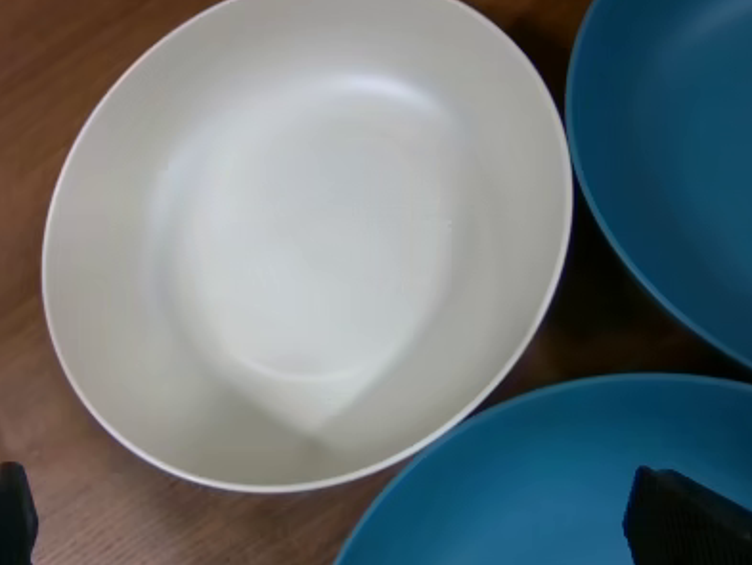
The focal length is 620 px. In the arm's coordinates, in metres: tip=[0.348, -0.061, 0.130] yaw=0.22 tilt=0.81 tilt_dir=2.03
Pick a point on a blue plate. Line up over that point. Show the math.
Blue plate: at (490, 535)
Going straight down, the gripper lands at: (430, 495)
Error right in the picture: about 0.017 m
Error up in the picture: about -0.013 m
Picture right, in the arm's axes = (cos(yaw), sin(yaw)) = (cos(0.22), sin(0.22)) = (0.976, 0.218)
Picture up, in the arm's axes = (-sin(yaw), cos(yaw)) = (-0.218, 0.976)
Move = error right * picture right + error up * picture up = 0.017 * (0.976, 0.218) + (-0.013) * (-0.218, 0.976) = (0.019, -0.009) m
Goal = tip + move = (0.348, -0.061) + (0.019, -0.009) = (0.367, -0.070) m
Distance to move = sqrt(0.019^2 + (-0.009)^2) = 0.021 m
Lined up to begin with (within 0.02 m)? 0.021 >= 0.02, so no
